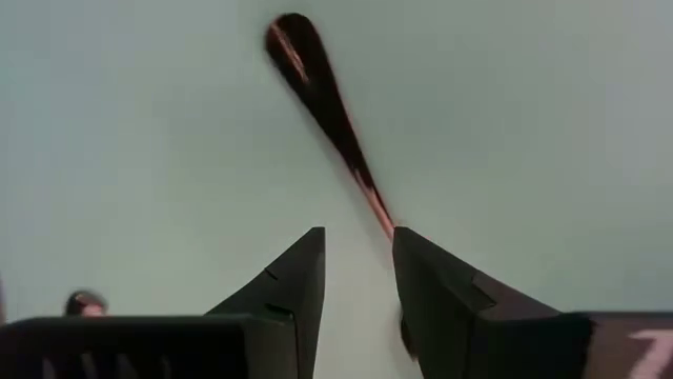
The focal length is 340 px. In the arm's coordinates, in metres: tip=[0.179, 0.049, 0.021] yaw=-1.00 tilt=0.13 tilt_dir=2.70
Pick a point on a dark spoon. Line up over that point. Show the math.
Dark spoon: at (315, 95)
Spot straight below the gripper: (372, 204)
Error right in the image ≈ -0.022 m
Error up in the image ≈ 0.042 m
Image right, in the arm's axes = (cos(yaw), sin(yaw)) = (cos(-1.00), sin(-1.00)) = (0.540, -0.841)
Image up, in the arm's axes = (-sin(yaw), cos(yaw)) = (0.841, 0.540)
Move = error right · image right + error up · image up = -0.022 · (0.540, -0.841) + 0.042 · (0.841, 0.540) = (0.023, 0.041) m
Goal = tip + move = (0.179, 0.049) + (0.023, 0.041) = (0.202, 0.090) m
Length of the move = √(0.023² + 0.041²) = 0.047 m
Lined up before moving (within 0.02 m)? 0.047 ≥ 0.02, so no
